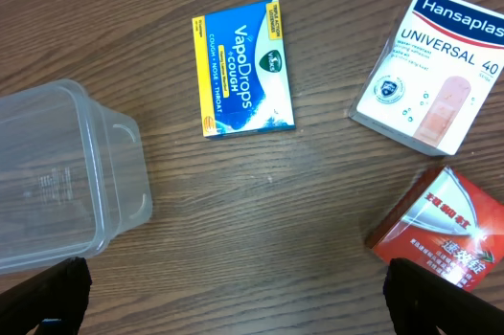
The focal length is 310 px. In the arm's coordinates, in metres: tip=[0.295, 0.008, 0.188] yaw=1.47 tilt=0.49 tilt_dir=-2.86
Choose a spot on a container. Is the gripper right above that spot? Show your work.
Container: at (38, 180)
Spot straight below the gripper: (275, 204)
Gap right in the image ~ -0.262 m
Gap up in the image ~ 0.020 m
Image right, in the arm's axes = (cos(yaw), sin(yaw)) = (cos(1.47), sin(1.47)) = (0.101, 0.995)
Image up, in the arm's axes = (-sin(yaw), cos(yaw)) = (-0.995, 0.101)
Move = gap right * image right + gap up * image up = -0.262 * (0.101, 0.995) + 0.020 * (-0.995, 0.101) = (-0.046, -0.259) m
Goal = tip + move = (0.295, 0.008) + (-0.046, -0.259) = (0.249, -0.251) m
Length of the move = sqrt((-0.046)**2 + (-0.259)**2) = 0.263 m
Lined up (within 0.02 m)? 0.263 >= 0.02, so no
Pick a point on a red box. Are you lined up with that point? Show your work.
Red box: at (449, 229)
Spot straight below the gripper: (275, 204)
Gap right in the image ~ 0.132 m
Gap up in the image ~ -0.011 m
Image right, in the arm's axes = (cos(yaw), sin(yaw)) = (cos(1.47), sin(1.47)) = (0.101, 0.995)
Image up, in the arm's axes = (-sin(yaw), cos(yaw)) = (-0.995, 0.101)
Move = gap right * image right + gap up * image up = 0.132 * (0.101, 0.995) + (-0.011) * (-0.995, 0.101) = (0.024, 0.130) m
Goal = tip + move = (0.295, 0.008) + (0.024, 0.130) = (0.319, 0.138) m
Length of the move = sqrt(0.024**2 + 0.130**2) = 0.132 m
Lined up (within 0.02 m)? 0.132 >= 0.02, so no
